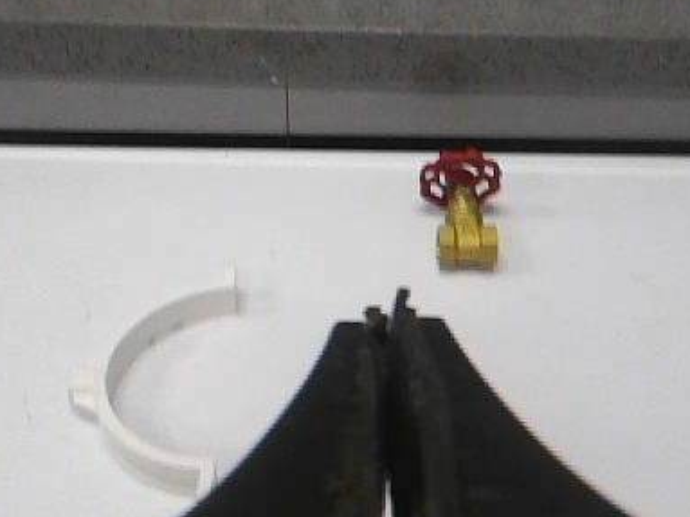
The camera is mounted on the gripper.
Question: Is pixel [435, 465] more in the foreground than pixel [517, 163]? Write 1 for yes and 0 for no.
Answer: 1

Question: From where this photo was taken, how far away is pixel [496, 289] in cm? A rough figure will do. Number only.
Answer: 51

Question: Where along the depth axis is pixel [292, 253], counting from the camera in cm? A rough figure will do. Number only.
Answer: 53

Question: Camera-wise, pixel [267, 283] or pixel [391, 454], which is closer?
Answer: pixel [391, 454]

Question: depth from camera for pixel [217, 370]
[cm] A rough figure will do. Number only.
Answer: 46

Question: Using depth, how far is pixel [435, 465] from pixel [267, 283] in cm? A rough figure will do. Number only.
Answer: 43

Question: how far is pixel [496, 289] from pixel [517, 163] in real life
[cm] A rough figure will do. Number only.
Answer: 14

